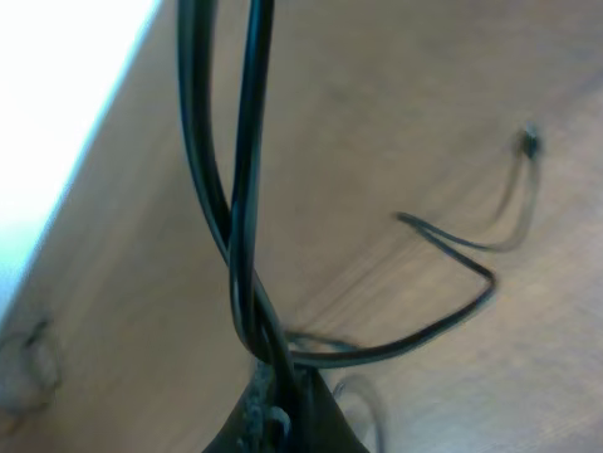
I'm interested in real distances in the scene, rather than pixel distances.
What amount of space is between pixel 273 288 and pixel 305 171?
0.131 m

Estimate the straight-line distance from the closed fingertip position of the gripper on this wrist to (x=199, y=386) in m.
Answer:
0.467

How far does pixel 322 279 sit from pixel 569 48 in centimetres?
27.7

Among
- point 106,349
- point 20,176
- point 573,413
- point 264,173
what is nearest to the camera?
point 573,413

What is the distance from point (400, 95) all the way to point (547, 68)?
4.32 inches

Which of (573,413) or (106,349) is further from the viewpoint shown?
(106,349)

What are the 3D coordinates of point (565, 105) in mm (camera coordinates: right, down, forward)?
(194, -89, 301)

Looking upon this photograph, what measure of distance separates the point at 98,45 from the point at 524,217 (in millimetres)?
495

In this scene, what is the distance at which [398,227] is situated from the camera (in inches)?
14.55

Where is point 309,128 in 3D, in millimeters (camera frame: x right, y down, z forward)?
(8, -96, 401)

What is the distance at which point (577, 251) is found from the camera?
1.010 feet

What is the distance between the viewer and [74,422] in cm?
66.2

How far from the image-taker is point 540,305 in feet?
1.059

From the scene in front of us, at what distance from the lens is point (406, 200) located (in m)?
0.364

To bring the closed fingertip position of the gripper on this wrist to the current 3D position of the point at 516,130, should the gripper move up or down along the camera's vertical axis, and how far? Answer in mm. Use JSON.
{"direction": "up", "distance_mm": 109}

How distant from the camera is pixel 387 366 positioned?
39.0 cm

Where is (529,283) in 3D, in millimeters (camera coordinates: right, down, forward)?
(180, 45, 325)

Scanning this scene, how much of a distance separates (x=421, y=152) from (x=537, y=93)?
9.4 cm

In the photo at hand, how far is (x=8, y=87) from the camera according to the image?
44.6cm

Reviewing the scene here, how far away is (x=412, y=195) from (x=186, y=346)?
1.117 feet

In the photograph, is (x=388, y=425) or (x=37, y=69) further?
(x=37, y=69)

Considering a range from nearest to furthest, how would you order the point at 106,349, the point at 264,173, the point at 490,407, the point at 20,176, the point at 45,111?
the point at 490,407 < the point at 264,173 < the point at 45,111 < the point at 20,176 < the point at 106,349

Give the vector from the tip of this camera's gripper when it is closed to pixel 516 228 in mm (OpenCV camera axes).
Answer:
(173, -33, 230)

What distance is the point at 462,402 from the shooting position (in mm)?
359

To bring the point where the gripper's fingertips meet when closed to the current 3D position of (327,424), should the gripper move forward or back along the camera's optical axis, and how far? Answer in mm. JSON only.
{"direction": "back", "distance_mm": 33}

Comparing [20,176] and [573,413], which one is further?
[20,176]

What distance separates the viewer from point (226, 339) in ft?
1.579
